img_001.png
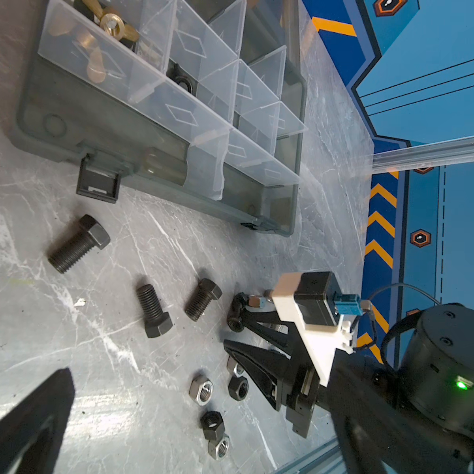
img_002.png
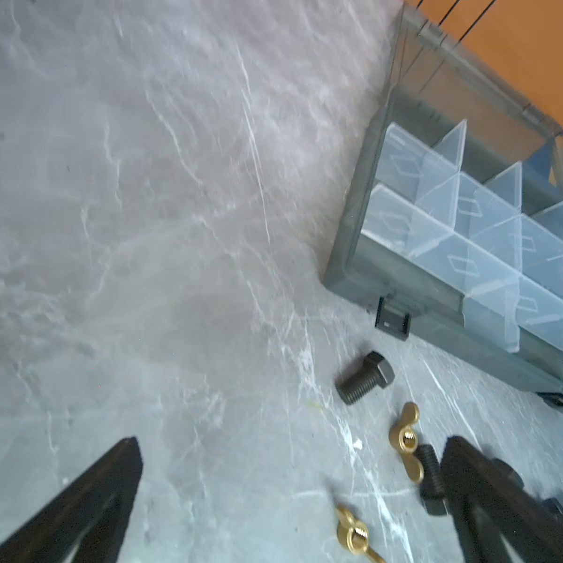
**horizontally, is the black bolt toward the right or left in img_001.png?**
left

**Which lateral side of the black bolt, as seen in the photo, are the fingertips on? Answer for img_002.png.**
left

